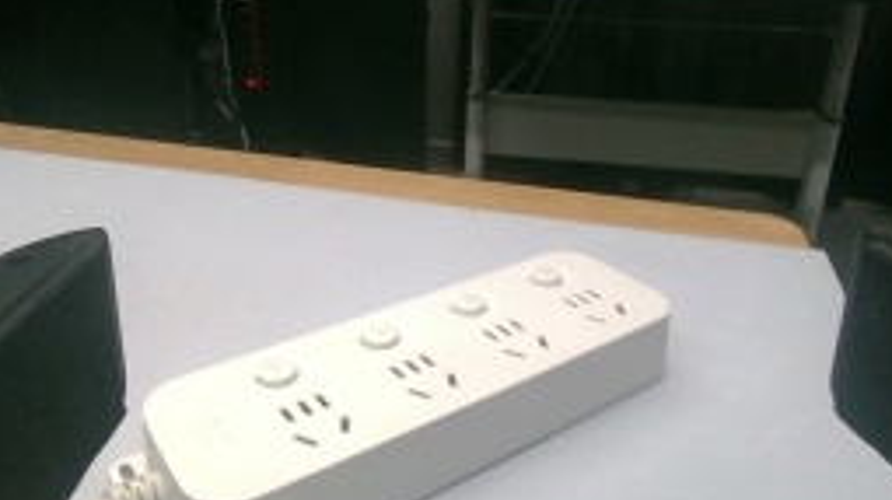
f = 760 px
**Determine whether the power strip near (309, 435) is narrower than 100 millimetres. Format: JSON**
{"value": true}

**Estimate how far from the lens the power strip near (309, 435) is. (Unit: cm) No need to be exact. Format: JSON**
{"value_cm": 24}

